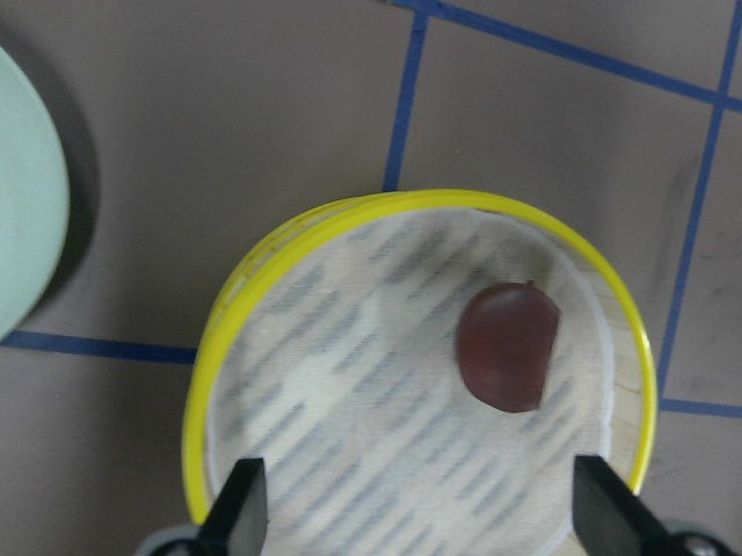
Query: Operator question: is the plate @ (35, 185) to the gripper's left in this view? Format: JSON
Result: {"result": true}
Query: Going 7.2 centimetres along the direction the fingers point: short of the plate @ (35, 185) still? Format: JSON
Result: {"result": true}
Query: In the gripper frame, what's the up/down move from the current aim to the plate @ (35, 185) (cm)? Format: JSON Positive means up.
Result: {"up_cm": 9.4}
